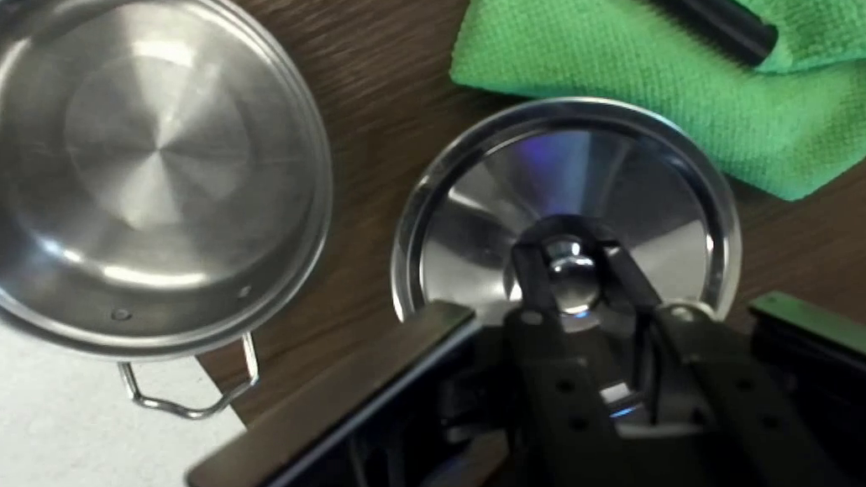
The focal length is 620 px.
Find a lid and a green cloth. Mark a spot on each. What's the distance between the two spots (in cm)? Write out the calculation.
Lid: at (588, 158), depth ≈ 16.6 cm
Green cloth: at (565, 36), depth ≈ 15.4 cm
Gap across the image ≈ 3.0 cm
Depth gap = 16.6 − 15.4 = 1.2 cm
Total distance = √(gap across the image² + depth gap²) = √(3.0² + 1.2²) = 3.2 cm
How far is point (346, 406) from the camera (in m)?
0.095
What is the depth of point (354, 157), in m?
0.184
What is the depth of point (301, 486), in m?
0.085
